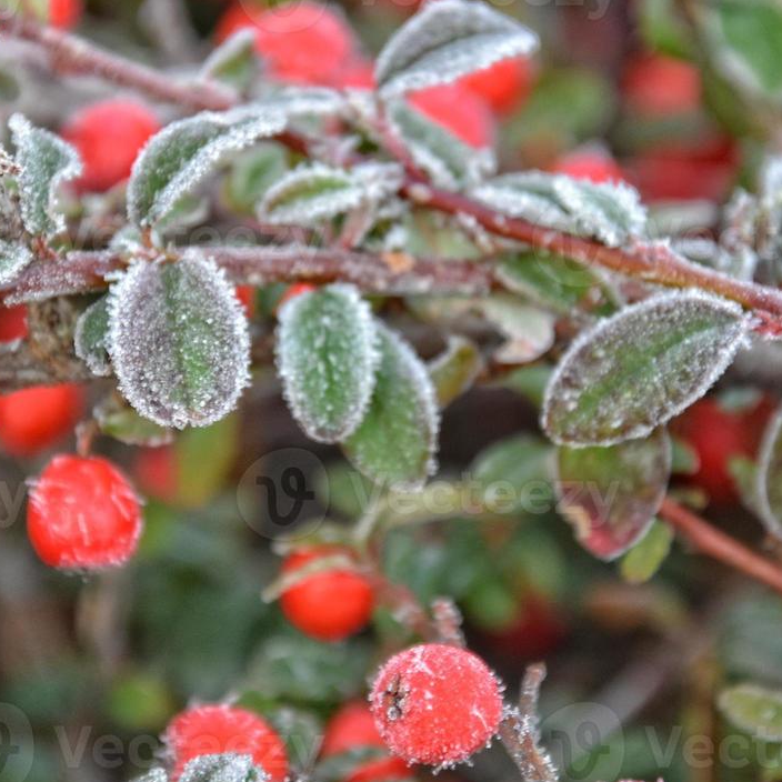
Query: Hey, how wide's the frost-covered leaf seen at (641, 368)? Answer in meters. Leave out the unit.
Result: 0.007
Query: please estimate depth for the frosted red berry seen at (435, 704)
Answer in meters. Leave out the unit.
Result: 0.113
Query: how long is the thing, the frost-covered leaf seen at (641, 368)
Answer in meters. Leave out the unit.
Result: 0.013
